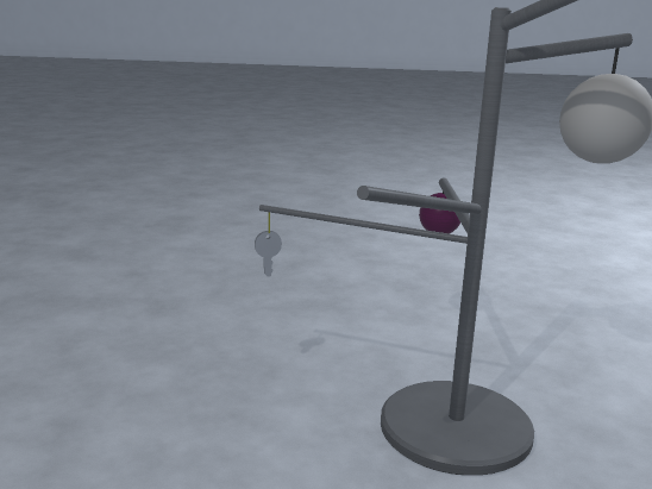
Judging by eye, the spot at (29, 248) is 102 centimetres from the camera.
Judging by eye, the ball at (607, 118) is 52 centimetres from the camera.
Judging by eye, the key at (268, 249) is 61 centimetres from the camera.
